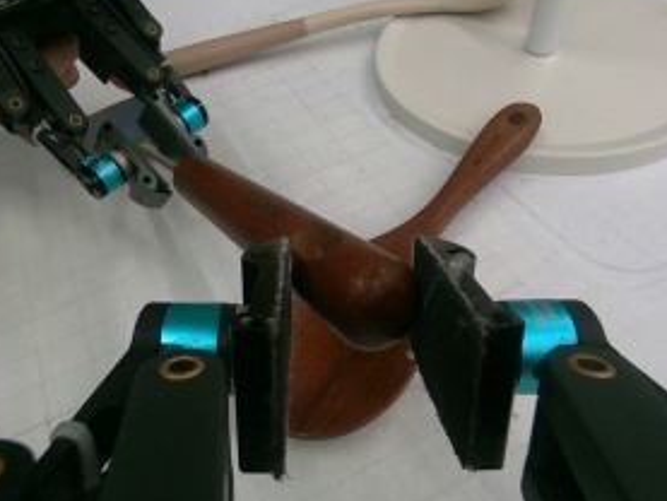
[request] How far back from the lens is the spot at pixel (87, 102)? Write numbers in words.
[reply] Thirty-seven centimetres.
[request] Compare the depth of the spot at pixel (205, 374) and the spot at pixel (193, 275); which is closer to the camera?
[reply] The spot at pixel (205, 374).
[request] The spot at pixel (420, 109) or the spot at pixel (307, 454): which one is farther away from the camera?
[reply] The spot at pixel (420, 109).
